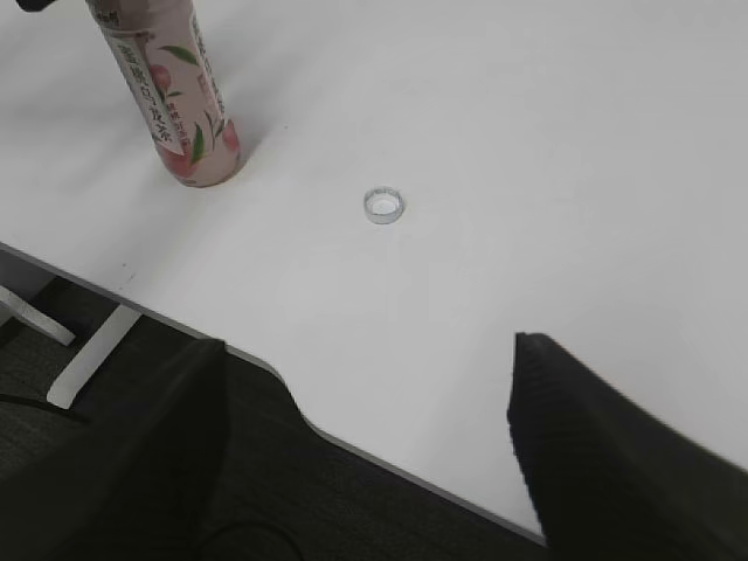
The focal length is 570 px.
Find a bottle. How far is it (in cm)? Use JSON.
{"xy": [175, 99], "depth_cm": 38.9}
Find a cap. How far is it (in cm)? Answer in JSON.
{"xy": [383, 206], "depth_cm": 44.2}
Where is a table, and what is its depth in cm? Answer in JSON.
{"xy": [561, 177], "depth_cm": 44.8}
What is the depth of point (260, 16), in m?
0.60
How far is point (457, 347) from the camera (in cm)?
37.1
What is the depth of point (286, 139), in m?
0.49
